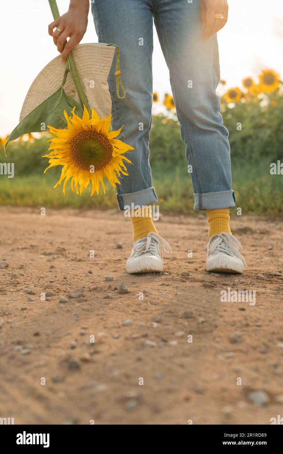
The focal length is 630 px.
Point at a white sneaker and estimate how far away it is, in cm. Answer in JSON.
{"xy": [147, 254], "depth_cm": 190.5}
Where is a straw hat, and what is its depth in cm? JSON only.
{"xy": [87, 75], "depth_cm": 177.1}
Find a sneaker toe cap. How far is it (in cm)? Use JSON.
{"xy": [144, 264], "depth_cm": 187.5}
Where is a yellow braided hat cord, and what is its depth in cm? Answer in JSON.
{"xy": [118, 73], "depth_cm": 176.9}
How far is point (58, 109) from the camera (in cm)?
176.1
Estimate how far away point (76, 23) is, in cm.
175.6
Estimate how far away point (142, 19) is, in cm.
181.2
